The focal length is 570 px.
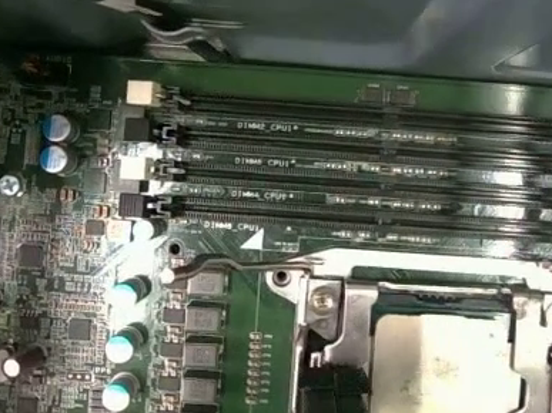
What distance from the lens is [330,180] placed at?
170 millimetres

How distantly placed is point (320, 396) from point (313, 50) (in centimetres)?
9.7

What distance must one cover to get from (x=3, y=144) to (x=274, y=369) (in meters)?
0.107

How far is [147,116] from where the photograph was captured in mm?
157

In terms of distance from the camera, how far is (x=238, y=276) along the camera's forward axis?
17.4cm

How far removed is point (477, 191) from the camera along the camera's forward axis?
0.554 ft

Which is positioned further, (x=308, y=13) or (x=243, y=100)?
(x=243, y=100)

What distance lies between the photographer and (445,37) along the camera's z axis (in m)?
0.135

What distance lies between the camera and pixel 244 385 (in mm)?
175

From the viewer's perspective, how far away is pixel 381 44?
0.152m

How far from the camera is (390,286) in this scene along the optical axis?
0.168 metres

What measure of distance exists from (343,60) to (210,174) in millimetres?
53

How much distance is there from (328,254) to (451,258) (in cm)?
3.7

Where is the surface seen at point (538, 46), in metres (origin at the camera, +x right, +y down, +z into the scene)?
(0.065, -0.040, 0.134)

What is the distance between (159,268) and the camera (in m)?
0.174

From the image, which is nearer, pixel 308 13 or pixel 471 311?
pixel 308 13

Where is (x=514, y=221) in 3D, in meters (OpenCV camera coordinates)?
(0.073, 0.005, 0.169)

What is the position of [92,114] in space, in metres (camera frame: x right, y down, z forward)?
(-0.056, -0.028, 0.173)

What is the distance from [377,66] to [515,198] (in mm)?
58

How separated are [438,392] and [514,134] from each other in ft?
0.263

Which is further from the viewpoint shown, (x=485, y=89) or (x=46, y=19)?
(x=485, y=89)
